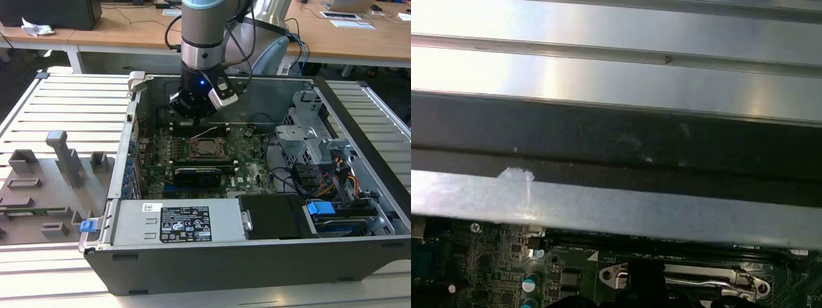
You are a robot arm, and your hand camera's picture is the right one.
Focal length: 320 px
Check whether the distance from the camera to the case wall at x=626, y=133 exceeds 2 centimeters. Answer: Yep.
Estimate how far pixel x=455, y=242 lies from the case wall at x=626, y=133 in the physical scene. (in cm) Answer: Around 18.9 centimeters.
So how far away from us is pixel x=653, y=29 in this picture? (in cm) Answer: Roughly 22.7 centimeters from the viewpoint.
